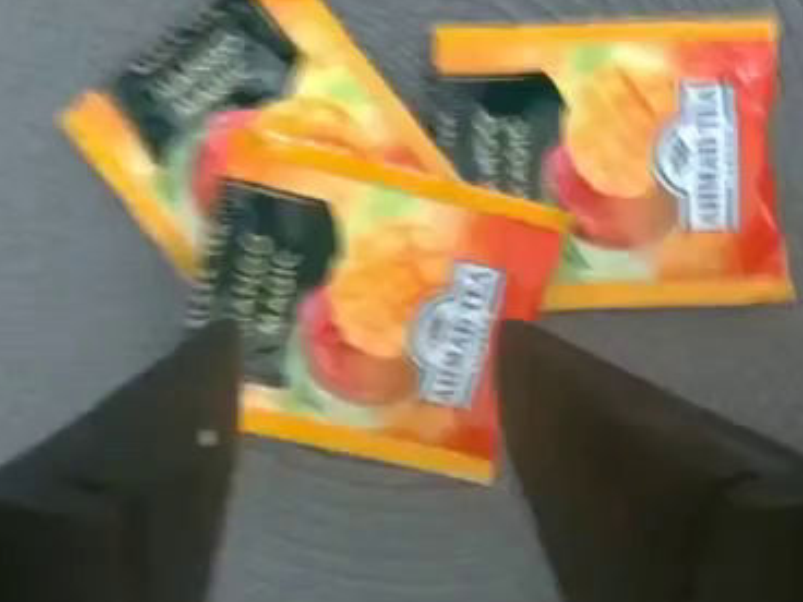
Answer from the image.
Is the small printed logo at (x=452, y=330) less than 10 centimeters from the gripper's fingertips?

yes

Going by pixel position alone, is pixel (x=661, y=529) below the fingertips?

Yes.

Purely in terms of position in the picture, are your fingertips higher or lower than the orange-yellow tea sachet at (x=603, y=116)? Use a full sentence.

The fingertips are lower in the picture.

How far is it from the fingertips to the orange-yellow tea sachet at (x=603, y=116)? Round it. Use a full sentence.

The distance from the fingertips to the orange-yellow tea sachet at (x=603, y=116) is 9 centimeters.

